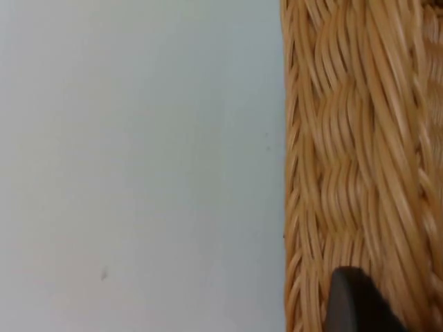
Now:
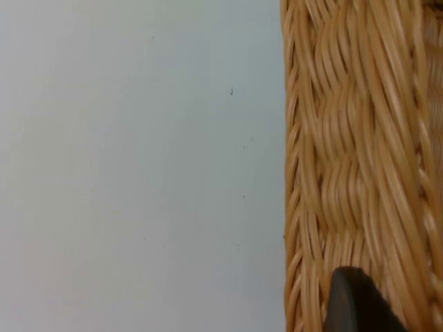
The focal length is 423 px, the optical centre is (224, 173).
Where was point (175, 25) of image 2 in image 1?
[16, 168]
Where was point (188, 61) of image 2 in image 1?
[33, 219]
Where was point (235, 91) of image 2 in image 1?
[108, 250]
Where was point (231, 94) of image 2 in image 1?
[102, 254]
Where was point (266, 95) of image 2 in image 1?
[156, 248]
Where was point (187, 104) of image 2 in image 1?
[24, 285]
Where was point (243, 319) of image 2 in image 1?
out of view
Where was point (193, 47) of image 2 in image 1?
[44, 196]
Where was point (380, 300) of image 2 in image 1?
on the gripper
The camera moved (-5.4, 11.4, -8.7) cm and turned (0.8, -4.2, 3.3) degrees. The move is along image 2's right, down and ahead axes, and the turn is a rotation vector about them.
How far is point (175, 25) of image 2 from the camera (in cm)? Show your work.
Same point in image 1: (16, 168)
Lens distortion: small
With the camera's turn undone = (16, 168) rotated by (-0.8, 4.2, -3.3) degrees = (53, 185)
Parallax in y = 185 − 25 = 160 px
Pixels from centre = 185 − 173 = 12 px
Depth = (focal length × move down − pixels from centre × move ahead) / parallax = (423 × 11.4 − 12 × (-8.7)) / 160 = (4822.2 − (-104.4)) / 160 = 4926.6 / 160 = 30.8 cm
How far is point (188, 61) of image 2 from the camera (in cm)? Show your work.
Same point in image 1: (33, 219)
Lens distortion: small
With the camera's turn undone = (33, 219) rotated by (-0.8, 4.2, -3.3) degrees = (72, 233)
Parallax in y = 233 − 61 = 172 px
Pixels from centre = 233 − 173 = 60 px
Depth = (focal length × move down − pixels from centre × move ahead) / parallax = (423 × 11.4 − 60 × (-8.7)) / 172 = (4822.2 − (-522)) / 172 = 5344.2 / 172 = 31.1 cm
